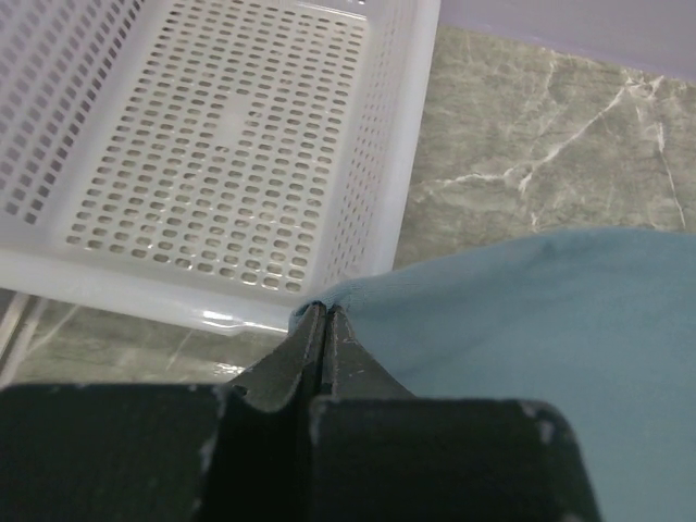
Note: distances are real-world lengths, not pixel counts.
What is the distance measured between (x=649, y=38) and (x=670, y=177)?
5.12 inches

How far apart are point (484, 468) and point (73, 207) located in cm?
34.5

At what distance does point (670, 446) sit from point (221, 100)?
16.21 inches

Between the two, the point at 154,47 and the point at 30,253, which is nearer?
the point at 30,253

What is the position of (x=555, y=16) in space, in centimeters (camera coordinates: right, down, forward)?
(18.8, -22.2, 37.8)

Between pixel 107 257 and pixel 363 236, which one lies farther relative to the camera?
pixel 107 257

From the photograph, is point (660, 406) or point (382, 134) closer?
point (382, 134)

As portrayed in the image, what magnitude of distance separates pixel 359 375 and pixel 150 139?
309 mm

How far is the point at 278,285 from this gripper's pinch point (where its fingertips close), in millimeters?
154

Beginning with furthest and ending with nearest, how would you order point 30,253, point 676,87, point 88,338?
point 676,87 → point 88,338 → point 30,253

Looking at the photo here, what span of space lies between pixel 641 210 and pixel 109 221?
16.49 inches

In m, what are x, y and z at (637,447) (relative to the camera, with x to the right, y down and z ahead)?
(0.193, 0.122, 0.279)

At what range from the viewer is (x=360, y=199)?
0.26 metres

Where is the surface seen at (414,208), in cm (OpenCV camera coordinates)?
(5.3, -4.3, 33.3)

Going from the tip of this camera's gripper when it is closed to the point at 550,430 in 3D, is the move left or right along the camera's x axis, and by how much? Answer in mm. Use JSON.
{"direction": "right", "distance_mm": 21}

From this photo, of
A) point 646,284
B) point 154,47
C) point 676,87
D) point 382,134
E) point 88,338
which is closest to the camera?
point 382,134

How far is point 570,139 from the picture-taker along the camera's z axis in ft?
1.21

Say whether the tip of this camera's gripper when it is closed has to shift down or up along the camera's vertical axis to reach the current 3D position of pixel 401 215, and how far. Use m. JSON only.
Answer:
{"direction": "up", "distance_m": 0.041}

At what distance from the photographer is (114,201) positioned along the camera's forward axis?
0.31m

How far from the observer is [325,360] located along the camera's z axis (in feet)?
0.32

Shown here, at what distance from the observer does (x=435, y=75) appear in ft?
1.24

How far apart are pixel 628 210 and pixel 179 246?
356mm

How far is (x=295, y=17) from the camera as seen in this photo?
378 millimetres

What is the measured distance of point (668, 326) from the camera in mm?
313

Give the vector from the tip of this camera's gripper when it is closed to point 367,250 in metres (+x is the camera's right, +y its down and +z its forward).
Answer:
(0.016, -0.024, 0.063)

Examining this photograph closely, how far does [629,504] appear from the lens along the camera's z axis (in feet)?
0.87

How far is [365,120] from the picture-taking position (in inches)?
12.56
